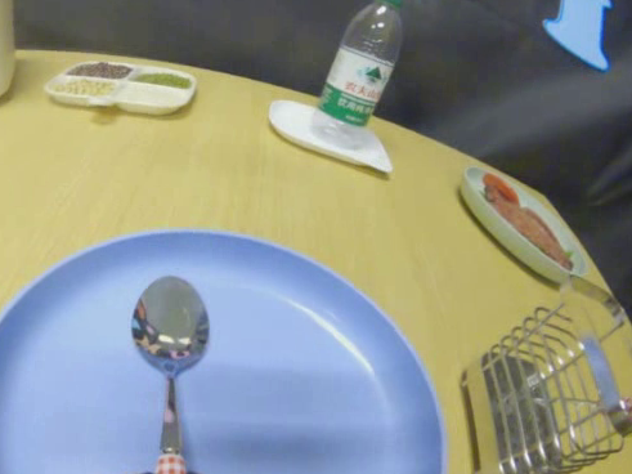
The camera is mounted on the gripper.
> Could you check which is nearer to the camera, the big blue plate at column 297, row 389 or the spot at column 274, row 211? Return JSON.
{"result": "big blue plate at column 297, row 389"}
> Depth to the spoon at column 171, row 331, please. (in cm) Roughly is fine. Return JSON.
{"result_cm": 18}
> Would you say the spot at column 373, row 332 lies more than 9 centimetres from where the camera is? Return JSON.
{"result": true}
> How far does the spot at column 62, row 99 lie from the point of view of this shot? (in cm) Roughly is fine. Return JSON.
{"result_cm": 38}
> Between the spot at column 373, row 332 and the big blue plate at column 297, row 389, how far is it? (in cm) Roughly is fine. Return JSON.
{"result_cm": 6}
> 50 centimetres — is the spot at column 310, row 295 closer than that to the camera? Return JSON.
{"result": true}
